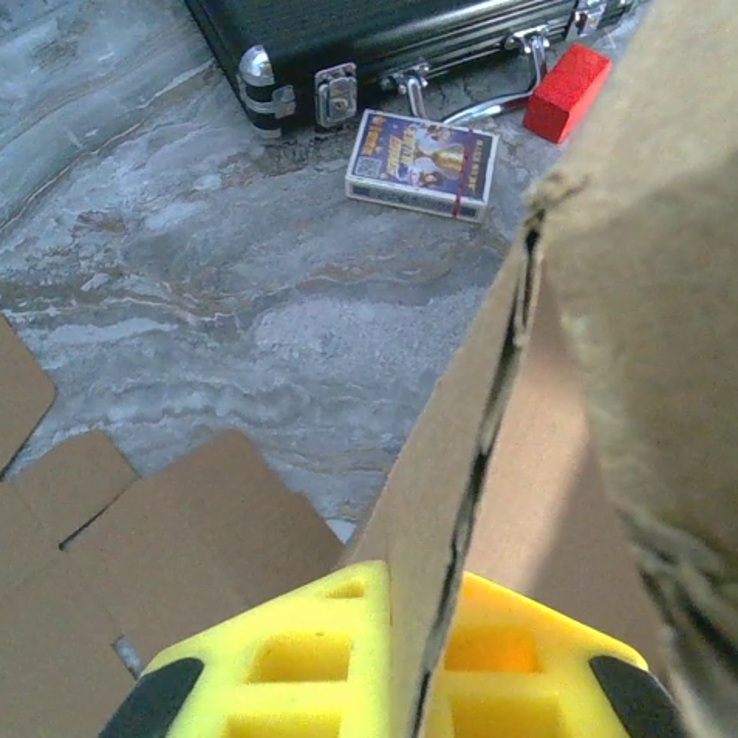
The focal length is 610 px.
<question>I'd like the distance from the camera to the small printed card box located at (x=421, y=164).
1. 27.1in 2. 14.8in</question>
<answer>2. 14.8in</answer>
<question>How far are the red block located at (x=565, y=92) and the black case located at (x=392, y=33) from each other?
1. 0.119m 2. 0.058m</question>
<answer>1. 0.119m</answer>
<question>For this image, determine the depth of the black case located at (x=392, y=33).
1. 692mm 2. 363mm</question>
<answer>2. 363mm</answer>
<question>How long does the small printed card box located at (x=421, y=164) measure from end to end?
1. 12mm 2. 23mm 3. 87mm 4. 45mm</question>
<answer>3. 87mm</answer>
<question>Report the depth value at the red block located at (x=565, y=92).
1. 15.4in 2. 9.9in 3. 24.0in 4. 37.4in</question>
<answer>1. 15.4in</answer>
